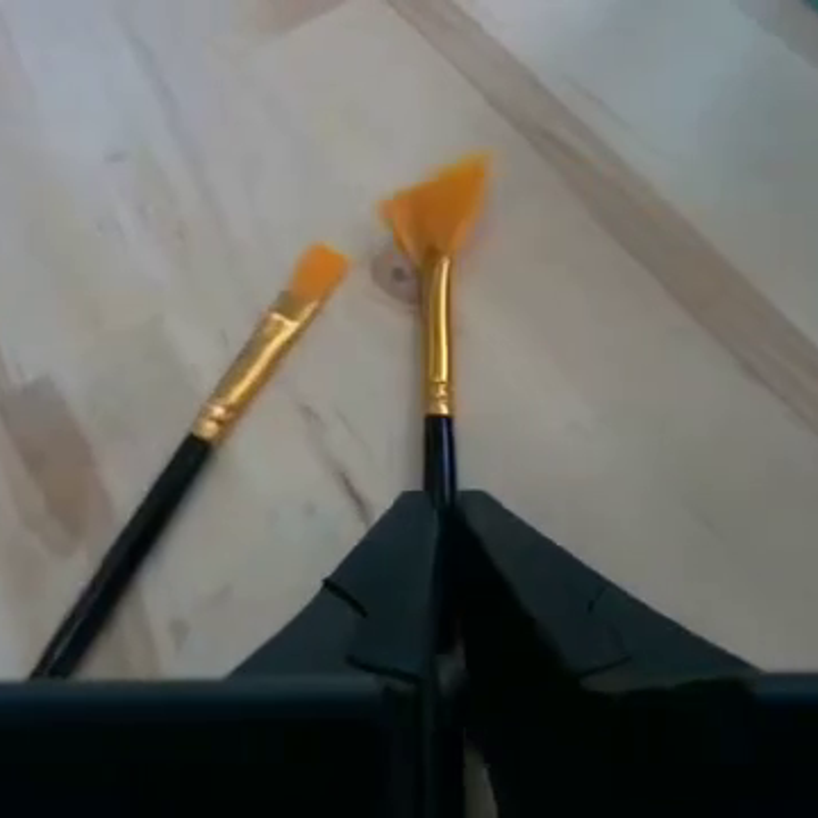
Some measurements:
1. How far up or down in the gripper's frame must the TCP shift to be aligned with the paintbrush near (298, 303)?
up: 1.0 in
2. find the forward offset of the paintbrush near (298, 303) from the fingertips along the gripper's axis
1.3 in
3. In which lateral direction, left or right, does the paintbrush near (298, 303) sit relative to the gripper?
left
